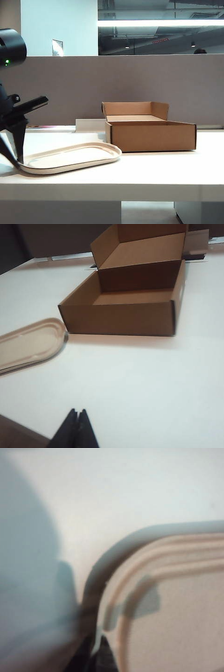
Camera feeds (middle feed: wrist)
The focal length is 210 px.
> Could you estimate how far the cream-beige oval lid located at (17, 347) is from the fingertips of the gripper? I need it in centimeters. Number only.
34.6
> Moving forward 40 centimetres along where it's aimed, does the hand stay short of the brown paper box located at (119, 317)?
No.
> Where does the brown paper box located at (119, 317) sit laterally compared with the fingertips? I need it in centimeters.
3.8 to the right
